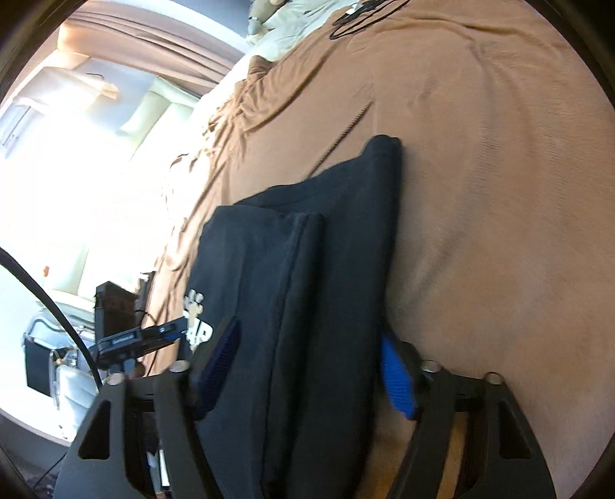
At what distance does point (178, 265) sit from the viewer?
66.8 centimetres

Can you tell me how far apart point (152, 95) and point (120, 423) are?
7.203ft

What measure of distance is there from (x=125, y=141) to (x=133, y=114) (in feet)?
0.81

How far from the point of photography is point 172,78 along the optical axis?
1198 millimetres

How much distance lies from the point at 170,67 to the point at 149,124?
47.0 centimetres

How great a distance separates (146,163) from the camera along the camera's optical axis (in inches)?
53.84

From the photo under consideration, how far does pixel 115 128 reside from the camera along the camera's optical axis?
1.22 metres

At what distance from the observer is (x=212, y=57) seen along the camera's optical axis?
1.11 metres

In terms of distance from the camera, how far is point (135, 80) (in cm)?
117.7

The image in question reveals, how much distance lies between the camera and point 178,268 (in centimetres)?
66.2

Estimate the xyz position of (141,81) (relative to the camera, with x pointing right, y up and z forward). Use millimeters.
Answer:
(-1229, 1362, 1190)

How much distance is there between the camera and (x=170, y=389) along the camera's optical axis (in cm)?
6.4

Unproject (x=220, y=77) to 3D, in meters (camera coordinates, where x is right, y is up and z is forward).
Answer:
(-0.549, 1.207, 1.234)

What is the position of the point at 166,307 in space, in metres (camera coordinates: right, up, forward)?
(-0.381, -0.130, 0.608)

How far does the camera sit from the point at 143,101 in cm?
131.8
